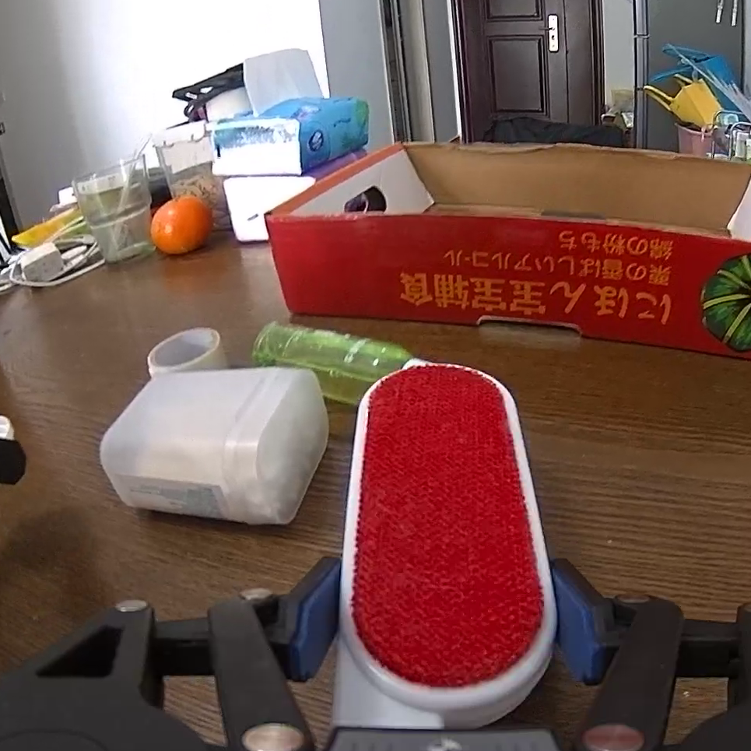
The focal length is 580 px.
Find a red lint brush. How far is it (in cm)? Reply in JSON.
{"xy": [449, 526], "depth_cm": 13.5}
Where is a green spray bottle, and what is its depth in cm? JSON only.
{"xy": [328, 355], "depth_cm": 26.6}
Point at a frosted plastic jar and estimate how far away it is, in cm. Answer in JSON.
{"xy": [215, 444], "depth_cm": 20.8}
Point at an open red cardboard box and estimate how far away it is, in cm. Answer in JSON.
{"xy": [546, 285], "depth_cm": 30.0}
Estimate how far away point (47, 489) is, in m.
0.248
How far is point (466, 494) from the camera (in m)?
0.143
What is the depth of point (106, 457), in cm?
21.0
